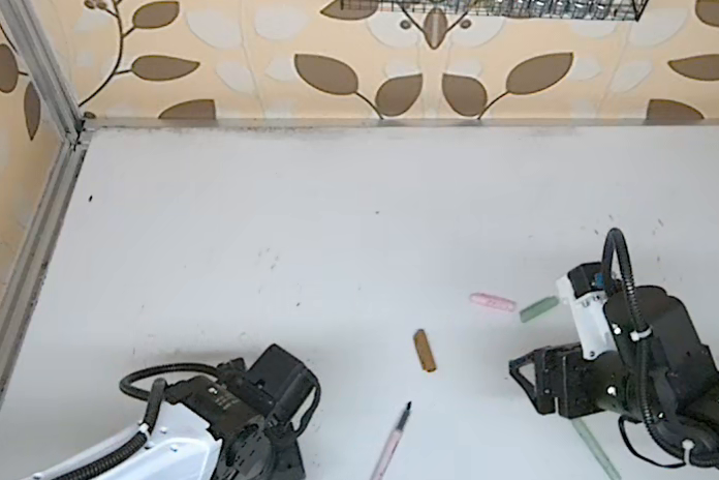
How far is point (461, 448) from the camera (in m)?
0.890
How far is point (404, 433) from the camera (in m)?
0.903
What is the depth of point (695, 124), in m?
1.250
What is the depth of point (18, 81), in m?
1.124
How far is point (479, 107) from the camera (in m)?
1.242
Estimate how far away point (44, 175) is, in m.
1.223
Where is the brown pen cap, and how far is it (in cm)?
(427, 357), 96.4 cm
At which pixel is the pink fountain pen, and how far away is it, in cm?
(387, 455), 88.3 cm
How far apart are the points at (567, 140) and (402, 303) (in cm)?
40.8
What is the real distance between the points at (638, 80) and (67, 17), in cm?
87.1
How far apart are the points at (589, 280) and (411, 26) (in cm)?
52.7
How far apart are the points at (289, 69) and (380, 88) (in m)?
0.146
